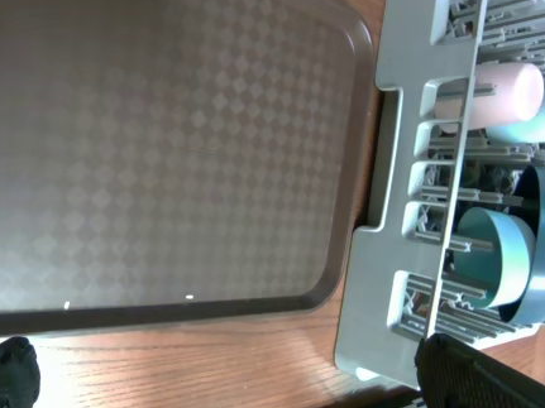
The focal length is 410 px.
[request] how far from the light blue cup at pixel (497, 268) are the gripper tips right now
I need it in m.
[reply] About 0.442 m straight-line.
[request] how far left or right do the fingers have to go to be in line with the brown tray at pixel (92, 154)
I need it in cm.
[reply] That's 9.3 cm to the left.
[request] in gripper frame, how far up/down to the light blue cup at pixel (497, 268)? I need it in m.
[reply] You'd move 0.169 m down.
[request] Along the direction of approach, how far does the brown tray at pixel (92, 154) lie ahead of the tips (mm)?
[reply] 209 mm ahead.
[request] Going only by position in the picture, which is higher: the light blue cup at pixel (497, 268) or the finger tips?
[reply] In the picture, the light blue cup at pixel (497, 268) appears higher than the finger tips.
